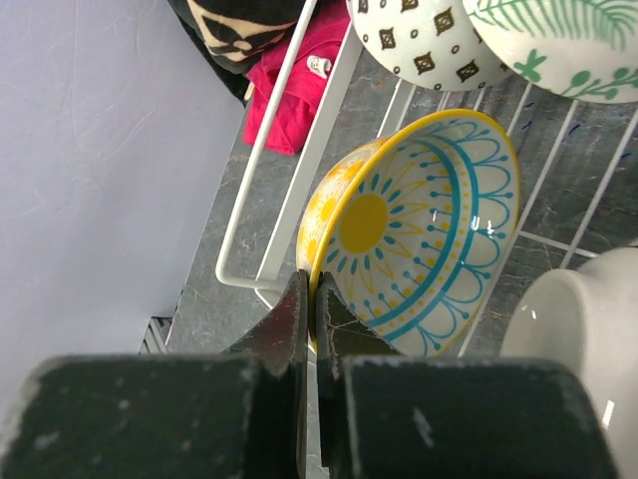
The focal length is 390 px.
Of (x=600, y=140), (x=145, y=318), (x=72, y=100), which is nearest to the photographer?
(x=600, y=140)

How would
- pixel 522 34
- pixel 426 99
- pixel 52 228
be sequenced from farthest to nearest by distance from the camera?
pixel 52 228 > pixel 426 99 > pixel 522 34

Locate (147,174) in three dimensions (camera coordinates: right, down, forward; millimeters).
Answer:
(-263, -102, 593)

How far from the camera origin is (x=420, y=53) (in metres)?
0.19

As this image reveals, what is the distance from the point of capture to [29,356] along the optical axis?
594mm

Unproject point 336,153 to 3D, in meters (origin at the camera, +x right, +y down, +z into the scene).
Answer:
(0.017, -0.086, 0.383)

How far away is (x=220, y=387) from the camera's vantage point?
0.03 metres

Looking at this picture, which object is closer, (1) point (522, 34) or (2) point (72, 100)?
(1) point (522, 34)

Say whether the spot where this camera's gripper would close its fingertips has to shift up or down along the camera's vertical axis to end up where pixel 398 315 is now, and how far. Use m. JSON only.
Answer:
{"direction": "down", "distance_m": 0.021}

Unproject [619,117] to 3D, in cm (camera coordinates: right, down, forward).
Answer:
(16.2, -6.6, 20.7)

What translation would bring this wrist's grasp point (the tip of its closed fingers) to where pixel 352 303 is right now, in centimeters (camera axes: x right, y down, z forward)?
(1.8, 1.4, 4.2)

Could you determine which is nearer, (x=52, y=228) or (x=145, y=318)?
(x=52, y=228)

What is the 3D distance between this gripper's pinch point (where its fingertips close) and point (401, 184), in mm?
69

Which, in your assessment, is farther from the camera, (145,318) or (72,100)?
(145,318)

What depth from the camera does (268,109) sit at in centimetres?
20.4

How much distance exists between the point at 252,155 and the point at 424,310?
4.79 inches

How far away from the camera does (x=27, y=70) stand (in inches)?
18.71

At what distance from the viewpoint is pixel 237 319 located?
46.3 centimetres

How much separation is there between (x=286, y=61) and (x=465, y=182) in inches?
4.29

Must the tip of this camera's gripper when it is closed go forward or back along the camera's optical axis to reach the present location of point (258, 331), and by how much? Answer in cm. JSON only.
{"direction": "back", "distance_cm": 6.1}

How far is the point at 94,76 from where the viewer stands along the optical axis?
51.3 cm

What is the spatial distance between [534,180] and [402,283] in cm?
11.0

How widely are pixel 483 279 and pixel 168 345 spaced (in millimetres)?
531

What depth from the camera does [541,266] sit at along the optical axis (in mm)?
223

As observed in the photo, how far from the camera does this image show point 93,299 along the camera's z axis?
0.62m

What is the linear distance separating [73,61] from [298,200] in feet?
1.47

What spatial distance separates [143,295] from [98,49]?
378mm
